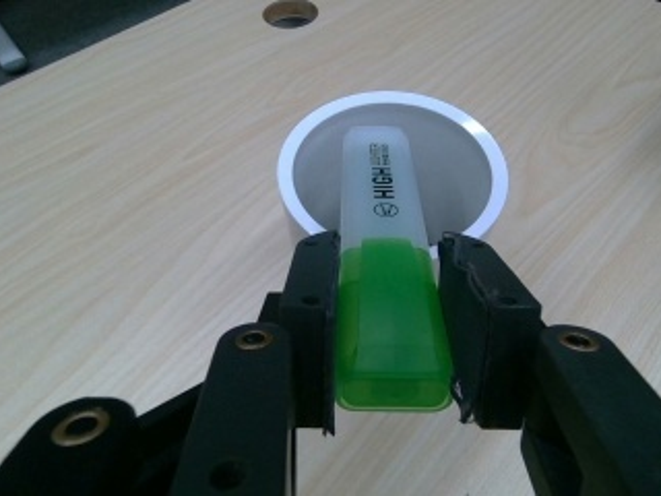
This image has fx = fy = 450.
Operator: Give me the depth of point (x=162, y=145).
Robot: 31.8 cm
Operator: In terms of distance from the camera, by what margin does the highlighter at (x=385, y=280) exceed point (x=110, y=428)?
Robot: 3.8 cm
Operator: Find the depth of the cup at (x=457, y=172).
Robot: 19.6 cm
